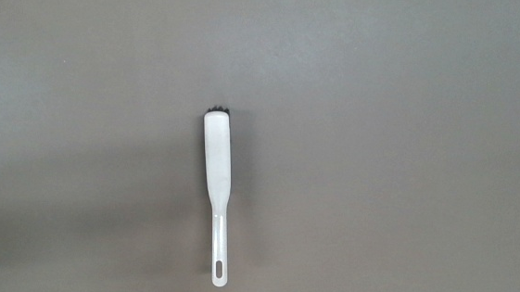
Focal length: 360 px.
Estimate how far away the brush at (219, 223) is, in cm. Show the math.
True size ≈ 28.7 cm
Edges: (216, 109), (221, 286)
Size in pixels = sqrt((221 - 216)^2 + (286 - 109)^2) = 177 px
Depth = focal length * true size / size in pixels = 360 * 28.7 / 177 = 58.4 cm
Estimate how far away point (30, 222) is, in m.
0.642
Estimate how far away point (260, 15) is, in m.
0.558
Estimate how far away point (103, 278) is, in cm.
66.8
